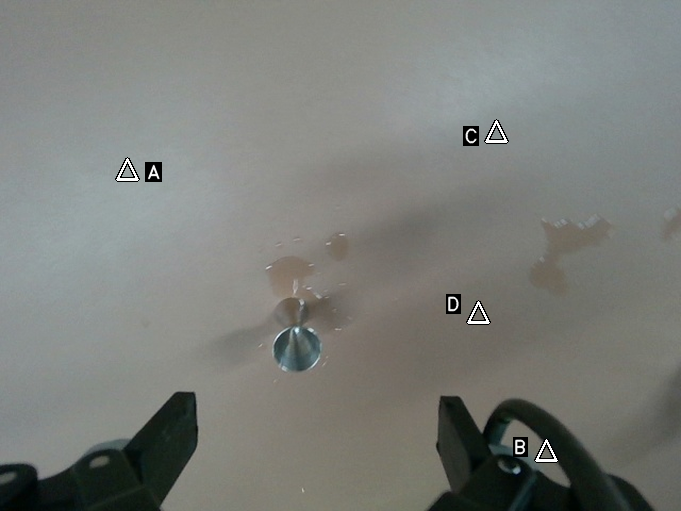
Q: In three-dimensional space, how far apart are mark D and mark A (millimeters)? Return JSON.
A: {"value_mm": 472}
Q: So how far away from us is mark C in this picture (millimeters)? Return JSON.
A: {"value_mm": 524}
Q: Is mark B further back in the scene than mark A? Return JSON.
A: {"value": true}
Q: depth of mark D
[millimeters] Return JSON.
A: {"value_mm": 565}
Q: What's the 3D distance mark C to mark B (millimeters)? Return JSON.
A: {"value_mm": 481}
